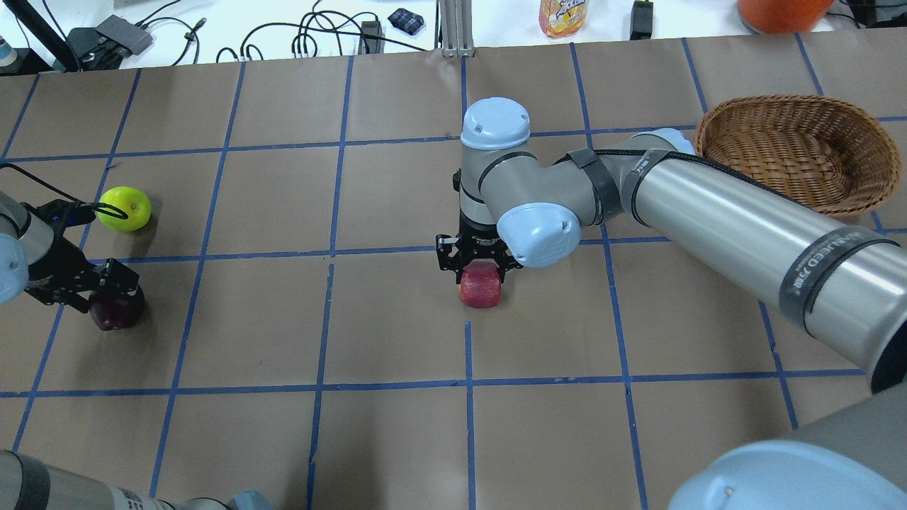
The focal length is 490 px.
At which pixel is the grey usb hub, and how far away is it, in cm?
(129, 35), 122.7 cm
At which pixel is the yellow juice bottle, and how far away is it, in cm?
(558, 18), 114.3 cm
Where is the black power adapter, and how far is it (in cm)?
(641, 13), 117.4 cm
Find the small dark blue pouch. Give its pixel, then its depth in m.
(410, 23), 1.203 m
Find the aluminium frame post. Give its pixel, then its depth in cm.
(455, 16), 97.3 cm
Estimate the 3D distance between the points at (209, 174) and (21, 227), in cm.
37.3
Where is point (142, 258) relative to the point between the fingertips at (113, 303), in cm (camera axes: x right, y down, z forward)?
-0.3, -7.5, 8.2
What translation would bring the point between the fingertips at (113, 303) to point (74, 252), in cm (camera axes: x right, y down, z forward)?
2.1, -8.5, -11.1
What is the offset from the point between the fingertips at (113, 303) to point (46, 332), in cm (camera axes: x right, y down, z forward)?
-14.0, 5.4, 3.3
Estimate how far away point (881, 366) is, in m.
0.271
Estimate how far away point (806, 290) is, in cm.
32.0
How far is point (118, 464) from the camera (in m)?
0.763
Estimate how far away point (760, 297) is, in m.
0.365
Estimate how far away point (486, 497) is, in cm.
71.4
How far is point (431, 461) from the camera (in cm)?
74.1
